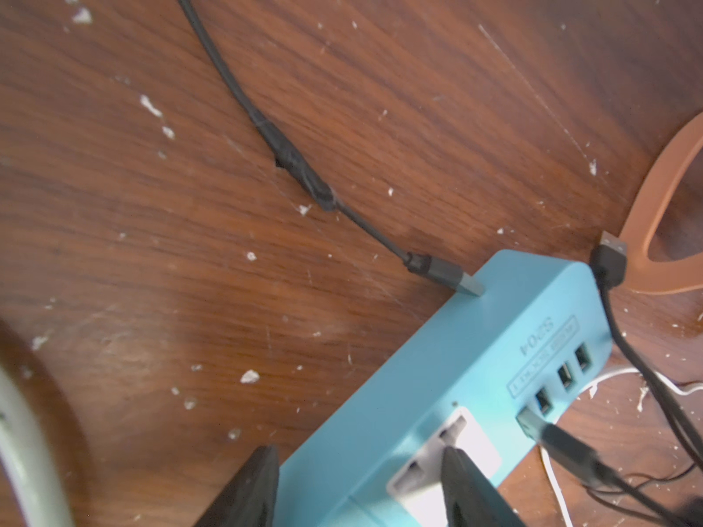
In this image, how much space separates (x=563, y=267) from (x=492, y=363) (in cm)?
4.1

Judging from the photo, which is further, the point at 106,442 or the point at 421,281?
the point at 421,281

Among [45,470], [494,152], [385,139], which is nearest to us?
[45,470]

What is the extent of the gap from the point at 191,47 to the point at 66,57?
0.028 m

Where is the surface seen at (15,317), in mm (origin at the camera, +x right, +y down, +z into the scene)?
(-82, 12, 73)

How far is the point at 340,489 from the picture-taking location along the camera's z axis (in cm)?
8.6

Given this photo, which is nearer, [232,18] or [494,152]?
[232,18]

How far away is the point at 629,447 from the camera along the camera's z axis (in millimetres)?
203

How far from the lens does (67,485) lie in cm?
8.0

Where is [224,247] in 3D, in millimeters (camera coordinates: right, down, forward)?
(-39, -4, 91)

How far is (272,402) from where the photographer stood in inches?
3.98

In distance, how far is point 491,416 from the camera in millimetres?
96

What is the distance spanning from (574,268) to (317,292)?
9.0 cm

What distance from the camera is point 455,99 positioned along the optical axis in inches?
4.74

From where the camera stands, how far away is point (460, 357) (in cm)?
9.8

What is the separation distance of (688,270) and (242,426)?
190 mm

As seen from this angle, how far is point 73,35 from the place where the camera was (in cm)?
7.3
